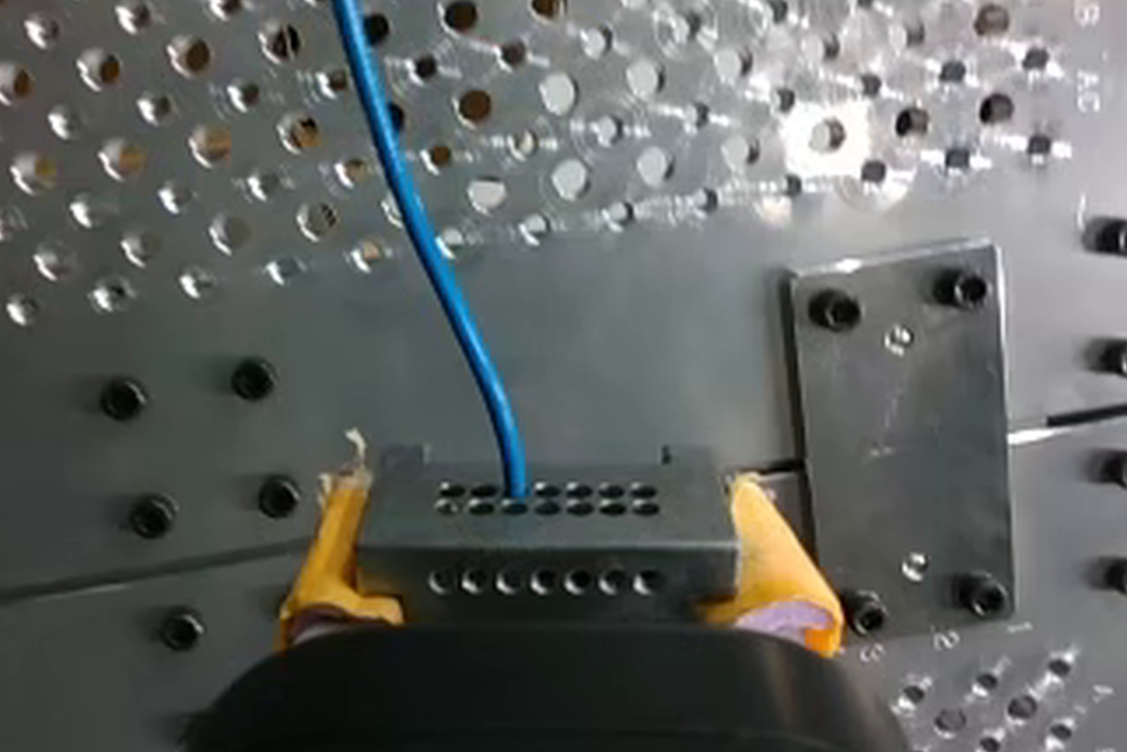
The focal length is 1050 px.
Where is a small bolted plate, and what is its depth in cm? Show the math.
Position in the image: (904, 358)
Opposite edges: (890, 258), (934, 626)
Size in the image = √((934 − 890)² + (626 − 258)²) = 371 px
Real size ≈ 9.6 cm
Depth = focal length × real size / size in the image = 1050 × 9.6 / 371 = 27.2 cm
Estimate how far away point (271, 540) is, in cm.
26.1
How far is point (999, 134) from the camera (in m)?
0.25
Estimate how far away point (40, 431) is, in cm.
25.2
